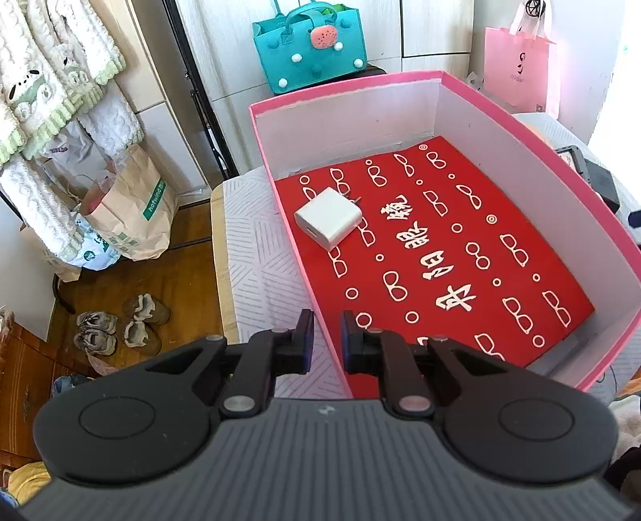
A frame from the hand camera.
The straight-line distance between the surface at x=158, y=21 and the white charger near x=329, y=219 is 45.2 in.
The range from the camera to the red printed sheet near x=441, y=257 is 9.2 in.
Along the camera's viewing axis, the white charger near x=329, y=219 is 9.8 in out.
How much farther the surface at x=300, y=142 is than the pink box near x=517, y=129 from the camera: 3.2 in.
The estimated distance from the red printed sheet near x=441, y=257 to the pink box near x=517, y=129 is 5.2 in.
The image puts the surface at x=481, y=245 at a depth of 9.0 in.
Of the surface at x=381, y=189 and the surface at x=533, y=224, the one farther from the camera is the surface at x=381, y=189.
